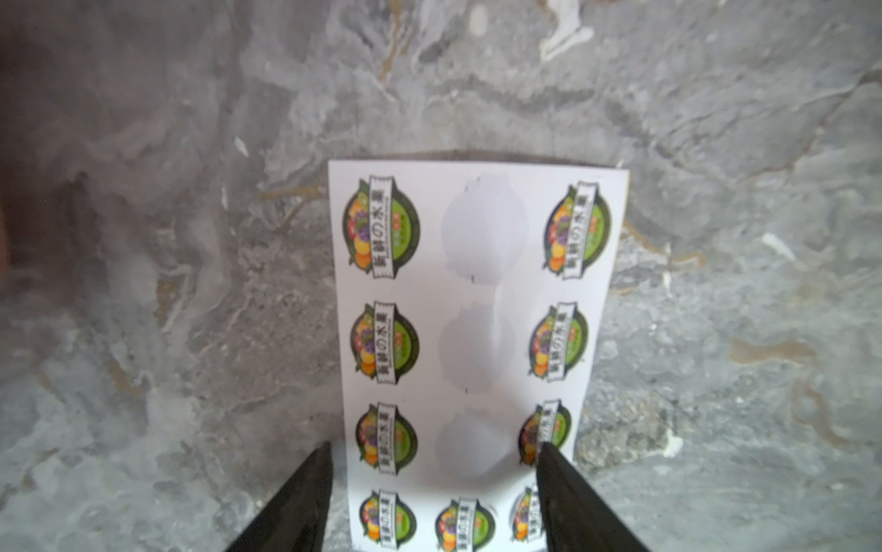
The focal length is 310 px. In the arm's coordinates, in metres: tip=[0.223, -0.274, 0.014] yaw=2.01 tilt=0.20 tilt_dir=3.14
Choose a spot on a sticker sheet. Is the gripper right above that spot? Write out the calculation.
Sticker sheet: at (476, 311)
Going straight down, the gripper lands at: (433, 453)
Error right in the image: about 0.012 m
Error up in the image: about 0.045 m
Image right, in the arm's axes = (cos(yaw), sin(yaw)) = (cos(2.01), sin(2.01)) = (-0.425, 0.905)
Image up, in the arm's axes = (-sin(yaw), cos(yaw)) = (-0.905, -0.425)
Move = error right * image right + error up * image up = 0.012 * (-0.425, 0.905) + 0.045 * (-0.905, -0.425) = (-0.046, -0.008) m
New position = tip + move = (0.223, -0.274) + (-0.046, -0.008) = (0.177, -0.282) m
Distance to move = sqrt((-0.046)^2 + (-0.008)^2) = 0.047 m
Lined up (within 0.02 m)? 0.047 >= 0.02, so no
